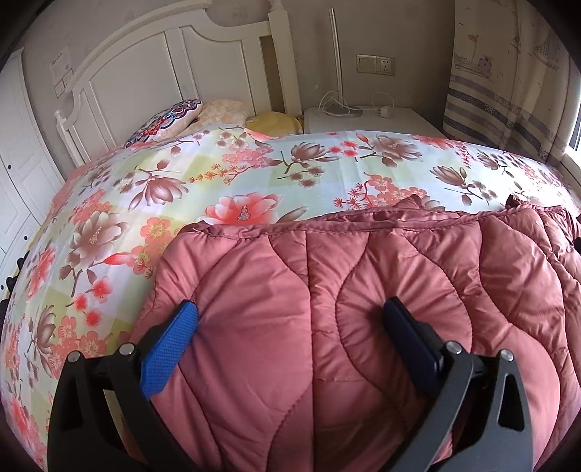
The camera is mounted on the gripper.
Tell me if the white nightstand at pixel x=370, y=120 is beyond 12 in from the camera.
yes

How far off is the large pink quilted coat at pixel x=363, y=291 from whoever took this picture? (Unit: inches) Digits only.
4.2

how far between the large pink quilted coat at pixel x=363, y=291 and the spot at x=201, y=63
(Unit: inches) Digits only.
40.3

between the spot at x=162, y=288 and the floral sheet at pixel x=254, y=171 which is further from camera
floral sheet at pixel x=254, y=171

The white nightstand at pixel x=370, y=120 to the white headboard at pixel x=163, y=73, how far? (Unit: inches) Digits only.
35.5

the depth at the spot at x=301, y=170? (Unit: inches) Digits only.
10.0

